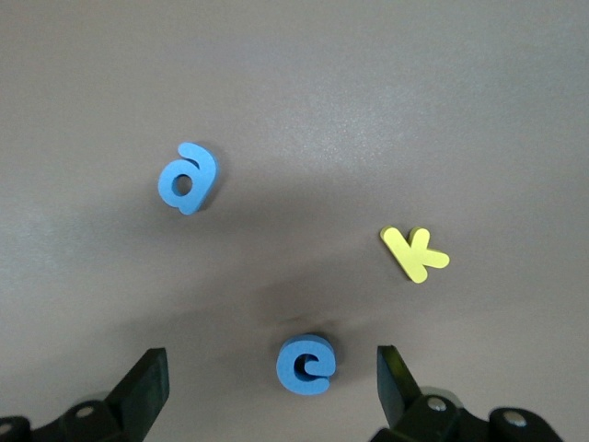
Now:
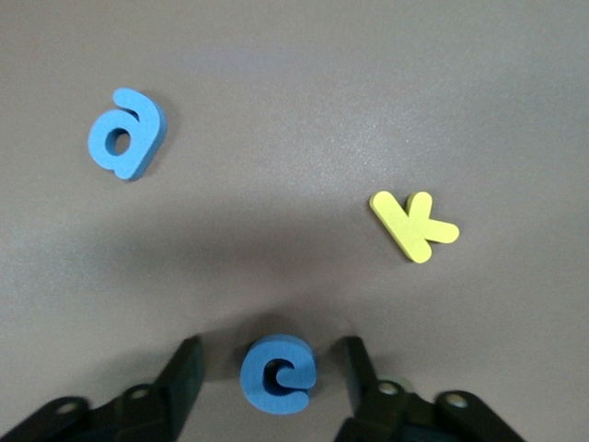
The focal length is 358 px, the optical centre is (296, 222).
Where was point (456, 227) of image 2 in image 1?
[447, 256]
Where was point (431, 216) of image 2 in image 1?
[428, 247]
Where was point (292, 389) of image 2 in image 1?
[316, 377]
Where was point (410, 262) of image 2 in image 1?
[410, 281]
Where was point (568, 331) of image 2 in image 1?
[531, 335]
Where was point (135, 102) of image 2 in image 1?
[196, 154]
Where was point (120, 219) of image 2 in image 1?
[181, 244]
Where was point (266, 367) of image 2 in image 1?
[297, 360]
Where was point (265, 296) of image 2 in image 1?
[296, 305]
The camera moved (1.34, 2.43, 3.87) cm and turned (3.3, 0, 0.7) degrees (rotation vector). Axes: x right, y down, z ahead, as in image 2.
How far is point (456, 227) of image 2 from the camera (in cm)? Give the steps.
Same point in image 1: (447, 256)
Lens distortion: small
Without the rotation = (447, 256) rotated by (-3.3, 0, -0.7) degrees = (449, 275)
Shift in y = 275 - 227 = 48 px
Pixels from centre = 275 - 222 = 53 px
Depth = (focal length × move down - pixels from centre × move ahead) / shift = (358 × 2.43 - 53 × 3.87) / 48 = (869.94 - 205.11) / 48 = 664.83 / 48 = 13.9 cm
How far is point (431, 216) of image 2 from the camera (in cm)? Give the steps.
Same point in image 1: (428, 247)
Lens distortion: small
Without the rotation = (428, 247) rotated by (-3.3, 0, -0.7) degrees = (429, 266)
Shift in y = 266 - 216 = 50 px
Pixels from centre = 266 - 222 = 44 px
Depth = (focal length × move down - pixels from centre × move ahead) / shift = (358 × 2.43 - 44 × 3.87) / 50 = (869.94 - 170.28) / 50 = 699.66 / 50 = 14.0 cm
